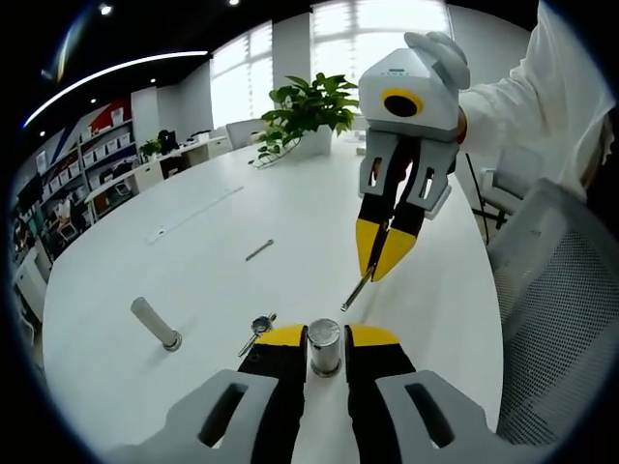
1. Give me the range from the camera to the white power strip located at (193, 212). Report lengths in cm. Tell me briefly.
Its depth is about 40.7 cm.
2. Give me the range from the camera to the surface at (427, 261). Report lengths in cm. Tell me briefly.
Its depth is about 25.3 cm.
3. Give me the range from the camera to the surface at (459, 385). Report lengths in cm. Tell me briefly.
Its depth is about 11.2 cm.
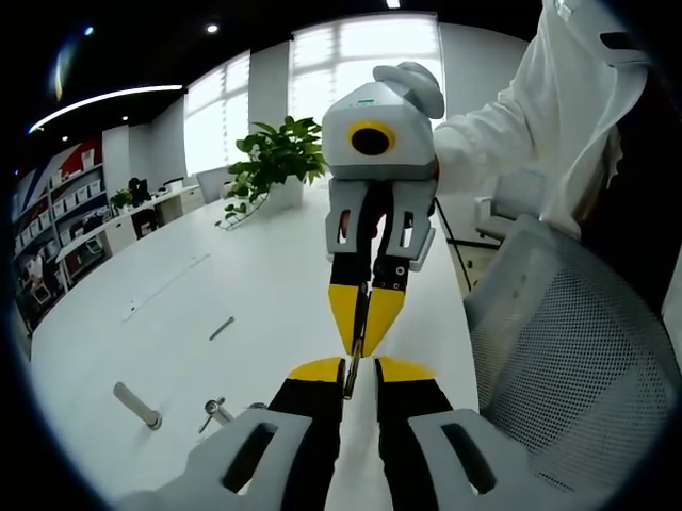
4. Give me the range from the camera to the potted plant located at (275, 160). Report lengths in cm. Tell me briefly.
Its depth is about 70.8 cm.
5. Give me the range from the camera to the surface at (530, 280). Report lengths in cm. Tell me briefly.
Its depth is about 21.4 cm.
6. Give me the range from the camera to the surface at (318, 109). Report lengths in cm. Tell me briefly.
Its depth is about 215.0 cm.
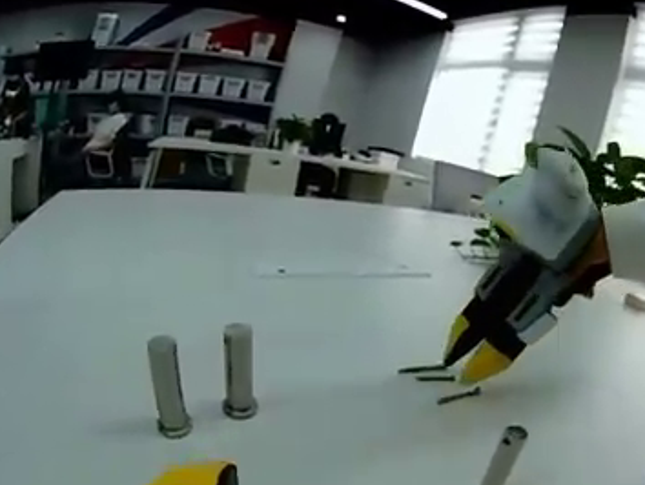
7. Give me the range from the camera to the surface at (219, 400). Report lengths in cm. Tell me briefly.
Its depth is about 26.5 cm.
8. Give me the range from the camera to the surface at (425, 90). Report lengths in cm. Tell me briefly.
Its depth is about 433.9 cm.
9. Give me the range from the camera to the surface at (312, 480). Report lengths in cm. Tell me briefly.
Its depth is about 20.1 cm.
